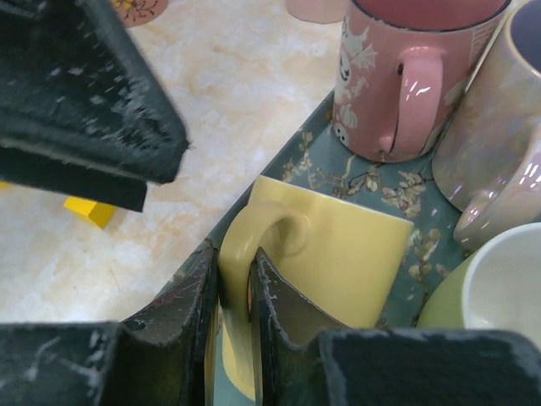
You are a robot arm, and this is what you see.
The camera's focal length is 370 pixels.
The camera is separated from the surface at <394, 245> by 15.5 cm.
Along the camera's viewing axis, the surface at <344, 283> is 15.1 cm out.
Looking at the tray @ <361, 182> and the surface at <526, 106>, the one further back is the tray @ <361, 182>.
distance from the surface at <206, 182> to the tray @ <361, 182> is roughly 12.2 cm
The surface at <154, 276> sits 26.1 cm from the camera.
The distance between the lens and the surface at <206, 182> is 29.9 cm.
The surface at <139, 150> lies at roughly 6.7 cm from the camera.
